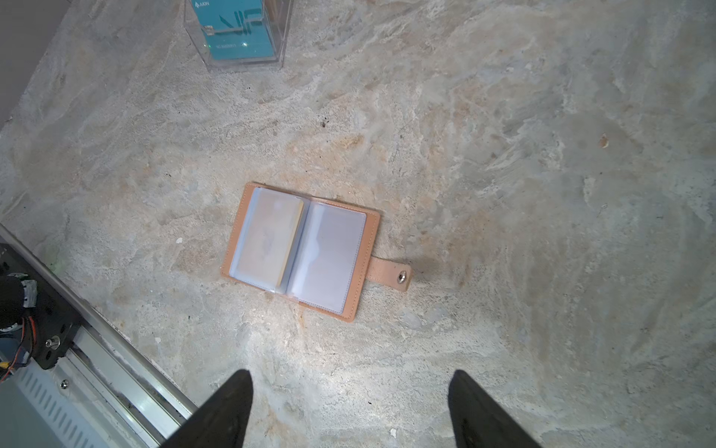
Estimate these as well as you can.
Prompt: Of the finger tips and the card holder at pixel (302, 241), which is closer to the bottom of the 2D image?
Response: the finger tips

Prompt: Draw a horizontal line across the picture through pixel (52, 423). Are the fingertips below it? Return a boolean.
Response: false

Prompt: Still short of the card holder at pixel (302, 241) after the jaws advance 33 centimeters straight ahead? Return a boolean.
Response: false

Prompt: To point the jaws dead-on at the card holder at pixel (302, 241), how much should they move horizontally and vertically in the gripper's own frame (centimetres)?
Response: 4.2 left; 3.1 down

